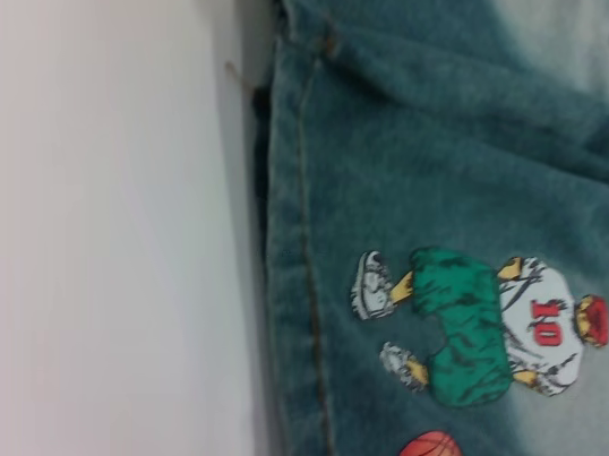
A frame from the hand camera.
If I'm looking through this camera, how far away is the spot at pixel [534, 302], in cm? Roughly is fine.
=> roughly 29 cm
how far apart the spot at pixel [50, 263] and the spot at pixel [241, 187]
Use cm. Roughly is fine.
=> roughly 6 cm
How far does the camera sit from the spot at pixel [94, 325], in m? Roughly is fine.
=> roughly 0.17 m
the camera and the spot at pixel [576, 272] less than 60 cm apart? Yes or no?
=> yes
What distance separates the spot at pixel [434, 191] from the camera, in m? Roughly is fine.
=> roughly 0.26 m
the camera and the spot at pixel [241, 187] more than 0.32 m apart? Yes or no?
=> no
